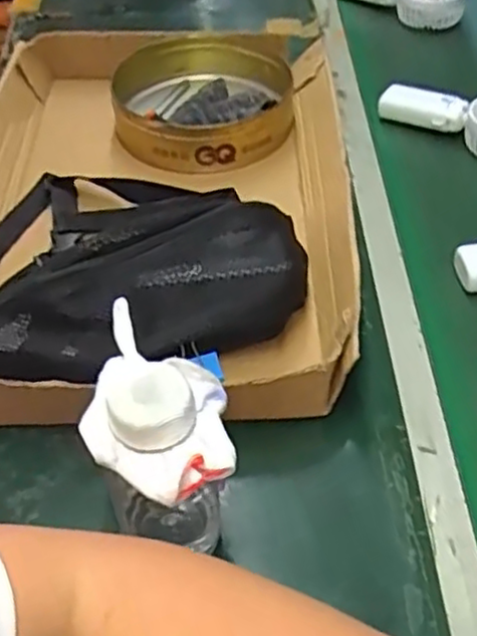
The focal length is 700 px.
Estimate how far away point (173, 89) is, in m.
0.725
